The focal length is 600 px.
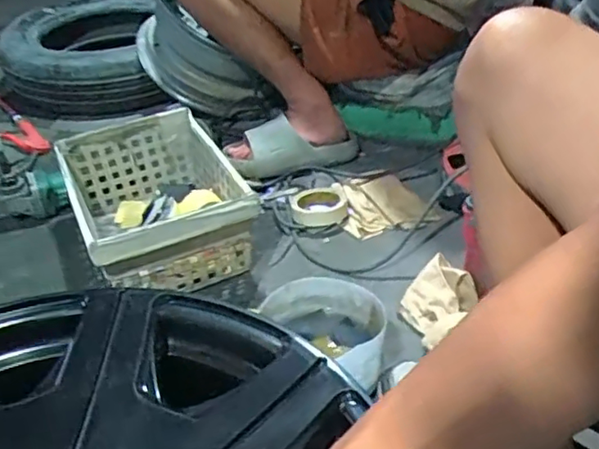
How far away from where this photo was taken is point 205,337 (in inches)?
21.39

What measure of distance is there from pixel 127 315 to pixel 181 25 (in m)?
0.820

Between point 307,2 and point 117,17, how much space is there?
2.749ft

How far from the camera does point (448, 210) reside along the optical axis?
1057 millimetres

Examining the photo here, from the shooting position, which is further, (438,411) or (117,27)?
(117,27)

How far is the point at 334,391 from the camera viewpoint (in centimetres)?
46.6

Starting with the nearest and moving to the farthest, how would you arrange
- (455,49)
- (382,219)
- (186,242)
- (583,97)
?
1. (583,97)
2. (186,242)
3. (382,219)
4. (455,49)

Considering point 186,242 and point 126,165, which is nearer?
point 186,242

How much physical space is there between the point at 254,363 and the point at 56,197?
68.6 cm

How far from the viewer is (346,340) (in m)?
0.766

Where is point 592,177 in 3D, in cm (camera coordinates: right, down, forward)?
(22.4, -3.6, 46.2)

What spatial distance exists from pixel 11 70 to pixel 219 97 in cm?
49.3

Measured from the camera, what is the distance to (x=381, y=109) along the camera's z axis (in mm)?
1222

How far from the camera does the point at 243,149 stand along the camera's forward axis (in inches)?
46.34

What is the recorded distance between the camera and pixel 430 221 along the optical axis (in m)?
1.046

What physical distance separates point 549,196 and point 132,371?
36.9cm

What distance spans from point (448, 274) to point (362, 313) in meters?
0.172

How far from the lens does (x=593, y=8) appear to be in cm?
106.3

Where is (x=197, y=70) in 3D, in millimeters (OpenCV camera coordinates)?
(-219, -331, 1294)

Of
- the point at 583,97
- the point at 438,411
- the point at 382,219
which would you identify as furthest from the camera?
the point at 382,219

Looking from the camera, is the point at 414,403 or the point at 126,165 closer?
the point at 414,403

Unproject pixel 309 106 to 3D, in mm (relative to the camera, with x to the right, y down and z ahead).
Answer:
(20, -235, 1207)

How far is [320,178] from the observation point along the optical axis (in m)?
1.149
